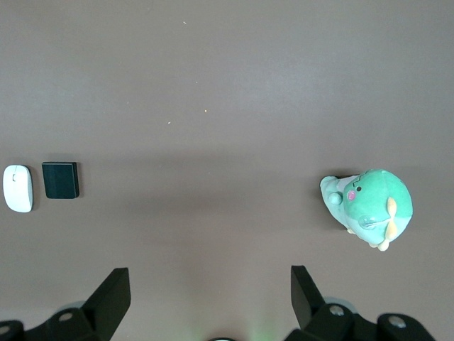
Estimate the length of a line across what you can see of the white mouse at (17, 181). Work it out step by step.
Actual size: about 11.0 cm
Edge pixels: (17, 165), (17, 211)
Size in the image = 211 - 165 = 46 px
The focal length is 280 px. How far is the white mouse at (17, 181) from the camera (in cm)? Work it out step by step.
Distance = focal length * actual size / size in the image = 280 * 11.0 / 46 = 67.0 cm
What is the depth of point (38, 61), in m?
0.584
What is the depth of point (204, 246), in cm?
64.3
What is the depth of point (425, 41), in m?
0.529
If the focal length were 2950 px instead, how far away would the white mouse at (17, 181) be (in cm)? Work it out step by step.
Distance = focal length * actual size / size in the image = 2950 * 11.0 / 46 = 705.4 cm
